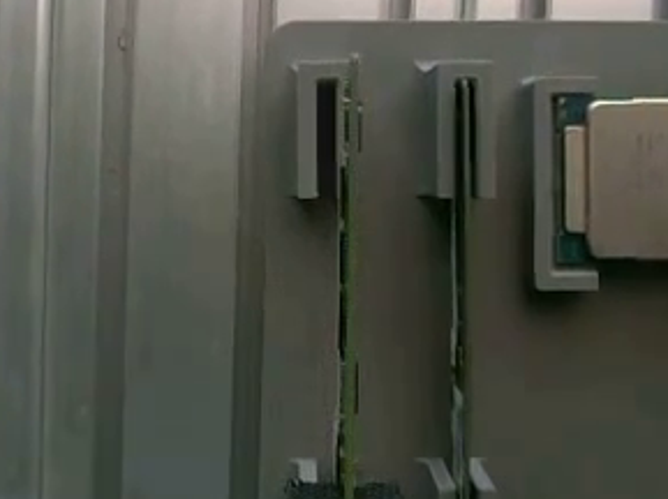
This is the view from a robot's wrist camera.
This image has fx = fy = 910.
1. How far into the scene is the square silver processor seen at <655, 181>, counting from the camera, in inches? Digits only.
9.7
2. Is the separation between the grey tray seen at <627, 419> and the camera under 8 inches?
No.
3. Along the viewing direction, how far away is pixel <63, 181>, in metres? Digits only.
0.260
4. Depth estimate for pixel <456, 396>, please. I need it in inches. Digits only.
9.9
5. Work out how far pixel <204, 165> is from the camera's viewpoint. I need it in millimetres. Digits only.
261
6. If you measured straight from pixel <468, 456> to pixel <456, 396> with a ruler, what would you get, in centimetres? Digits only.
1.6
